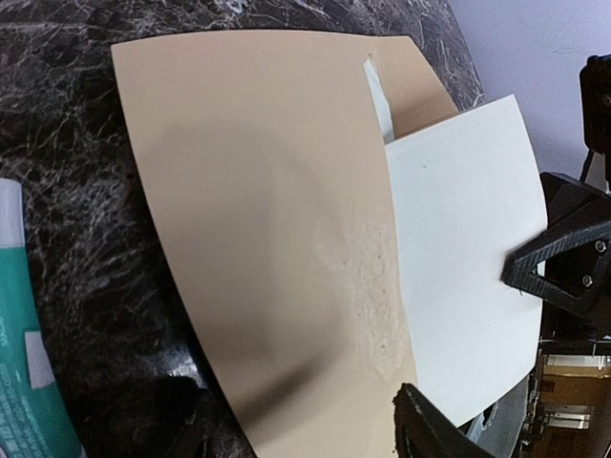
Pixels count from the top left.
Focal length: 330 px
What is the lateral distance, with direction, from the gripper tips to the green tube @ x=32, y=398, in centimetres? Roughly is fine. Answer in JSON. Use signs: + is right.
=> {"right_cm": -6}
So how far away from us is the green tube @ x=32, y=398 in this picture, in centimetres? Roughly is fine. Answer in JSON.
=> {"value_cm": 5}
